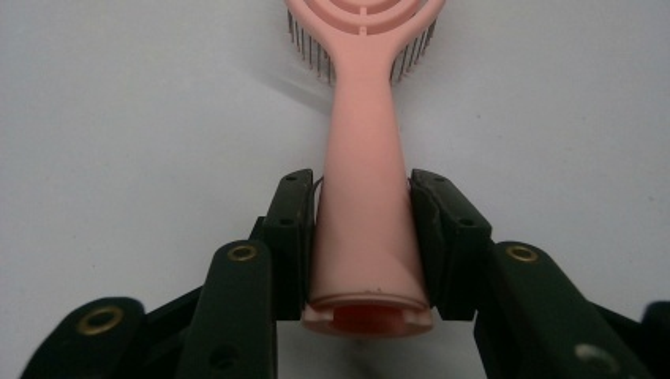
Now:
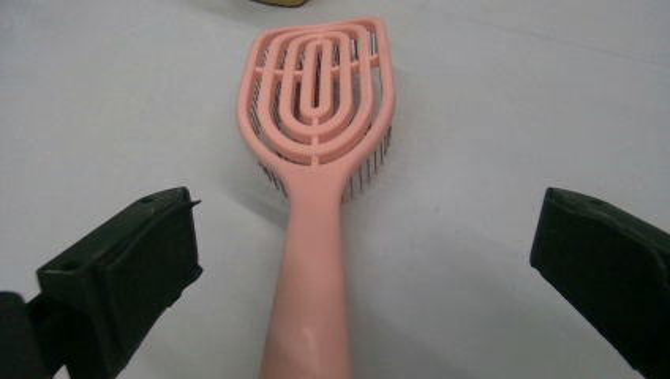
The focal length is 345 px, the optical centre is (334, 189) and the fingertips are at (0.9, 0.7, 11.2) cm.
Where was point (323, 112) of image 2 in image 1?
out of view
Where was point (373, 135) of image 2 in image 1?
[423, 15]
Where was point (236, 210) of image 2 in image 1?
[266, 93]
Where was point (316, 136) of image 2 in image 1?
[365, 7]
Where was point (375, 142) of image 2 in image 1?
[423, 25]
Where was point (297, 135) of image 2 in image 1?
[345, 4]
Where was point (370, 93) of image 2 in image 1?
out of view
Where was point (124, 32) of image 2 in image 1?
out of view
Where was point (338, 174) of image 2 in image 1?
[389, 45]
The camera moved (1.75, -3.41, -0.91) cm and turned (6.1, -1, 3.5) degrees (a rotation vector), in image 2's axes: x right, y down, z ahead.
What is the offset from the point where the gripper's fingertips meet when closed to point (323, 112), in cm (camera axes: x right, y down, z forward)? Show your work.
Match in image 1: out of view, so can't triangulate
Depth by eye ≈ 15.3 cm
Right of the camera = (x - centre x) * depth / focal length = (323 - 334) * 15.3 / 345 = -0.5 cm
Down from the camera = (y - centre y) * depth / focal length = (112 - 189) * 15.3 / 345 = -3.4 cm
From the fingertips = (right, down, depth) - fingertips = (-0.5, -3.4, 15.3) - (0.9, 0.7, 11.2) = (-1.4, -4.1, 4.1) cm
Between the fingers? no
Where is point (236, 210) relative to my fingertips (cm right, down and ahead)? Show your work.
Match in image 1: (266, 93)
Lens distortion: small
Without the rotation = (266, 93) rotated by (-6.1, 1, -3.5) degrees = (269, 136)
Disparity in y = 136 - 210 = -74 px
Pixels from centre = 136 - 189 = -53 px
Depth = (focal length * move down - pixels from centre * move ahead) / disparity = (345 * (-3.41) - (-53) * (-0.91)) / (-74) = (-1176.45 - 48.23) / (-74) = -1224.68 / (-74) = 16.5 cm
Right of the camera = (x - centre x) * depth / focal length = (236 - 334) * 16.5 / 345 = -4.7 cm
Down from the camera = (y - centre y) * depth / focal length = (210 - 189) * 16.5 / 345 = 1.0 cm
From the fingertips = (right, down, depth) - fingertips = (-4.7, 1.0, 16.5) - (0.9, 0.7, 11.2) = (-5.6, 0.3, 5.3) cm
Between the fingers? no
